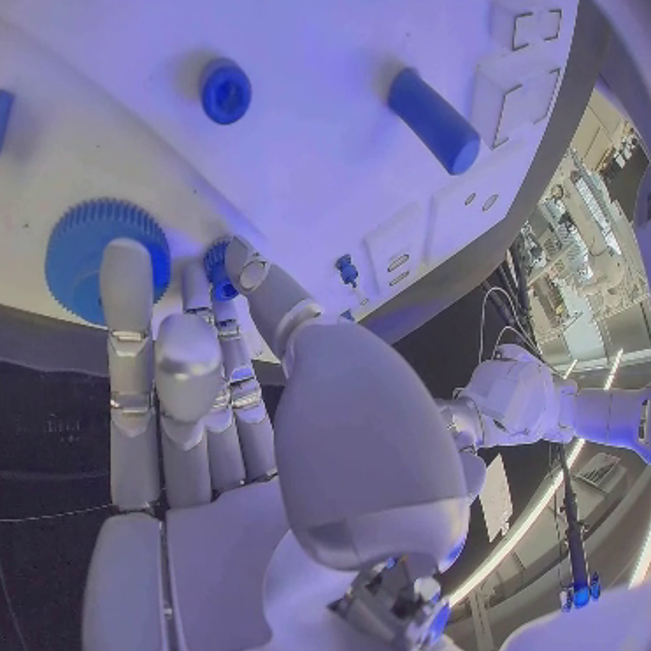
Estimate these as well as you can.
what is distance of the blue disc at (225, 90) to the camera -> I'd estimate 0.046 m.
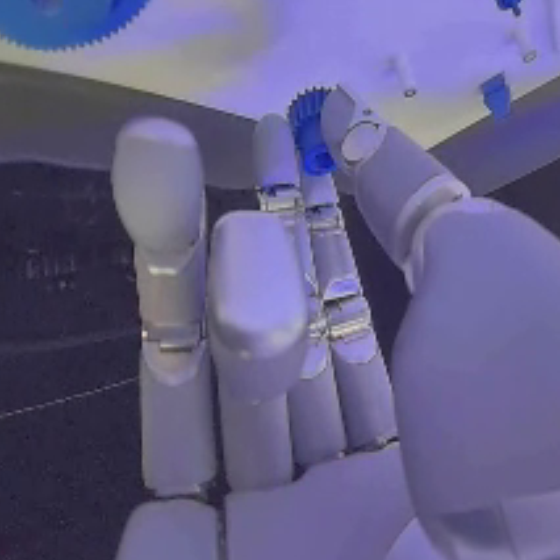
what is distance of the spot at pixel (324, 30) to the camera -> I'd estimate 0.141 m.
